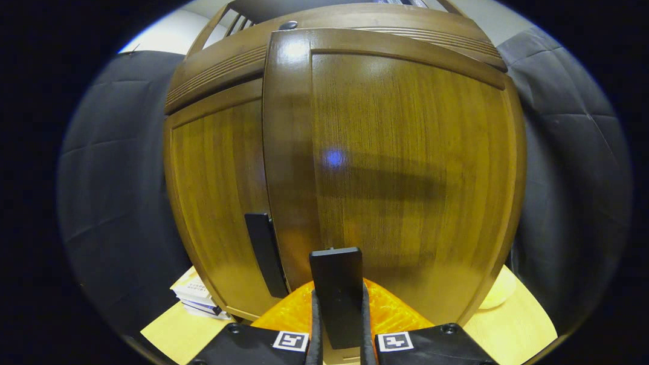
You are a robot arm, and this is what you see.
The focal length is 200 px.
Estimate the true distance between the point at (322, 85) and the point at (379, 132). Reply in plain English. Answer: About 2 inches.
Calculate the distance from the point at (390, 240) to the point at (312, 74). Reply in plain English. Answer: 6 inches
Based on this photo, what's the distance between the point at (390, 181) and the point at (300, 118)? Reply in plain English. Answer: ~3 inches
